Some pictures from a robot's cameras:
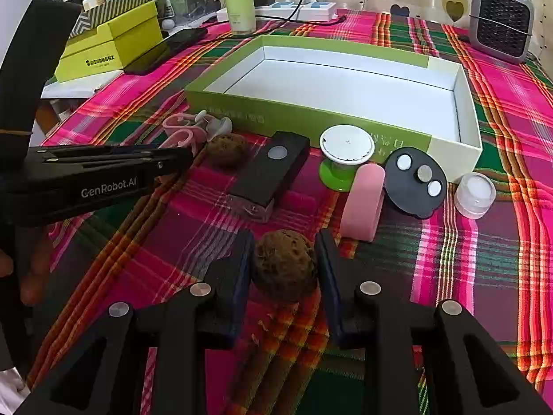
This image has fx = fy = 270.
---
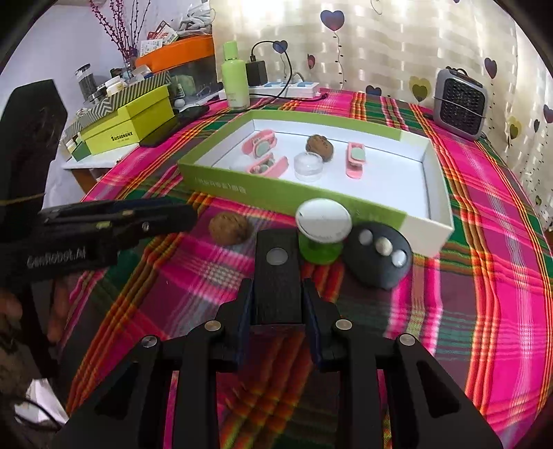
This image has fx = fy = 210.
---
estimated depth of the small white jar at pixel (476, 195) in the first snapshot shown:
5.5in
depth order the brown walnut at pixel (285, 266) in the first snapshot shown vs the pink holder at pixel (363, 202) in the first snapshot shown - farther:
the pink holder
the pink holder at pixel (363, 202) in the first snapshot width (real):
0.8in
